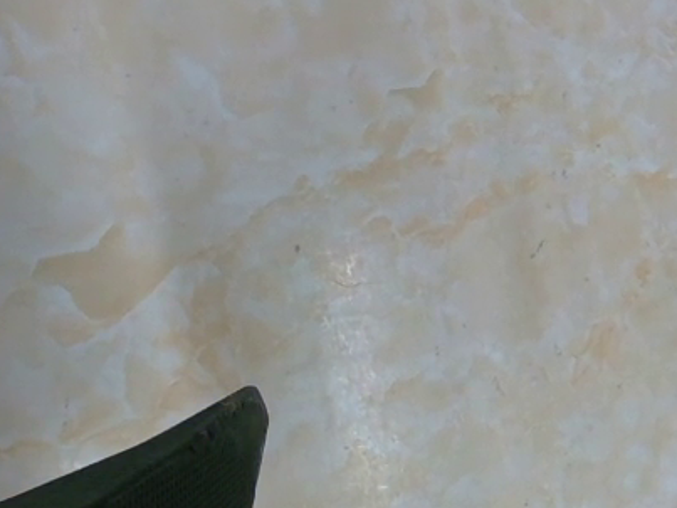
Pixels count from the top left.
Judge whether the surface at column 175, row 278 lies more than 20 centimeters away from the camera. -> yes
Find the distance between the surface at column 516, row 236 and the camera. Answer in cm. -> 33.9 centimeters
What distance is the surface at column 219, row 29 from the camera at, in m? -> 0.290 meters
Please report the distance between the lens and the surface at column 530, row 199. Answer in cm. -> 34.3 centimeters
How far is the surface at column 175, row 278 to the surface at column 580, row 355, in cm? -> 19.7 centimeters
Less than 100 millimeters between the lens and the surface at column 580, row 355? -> no
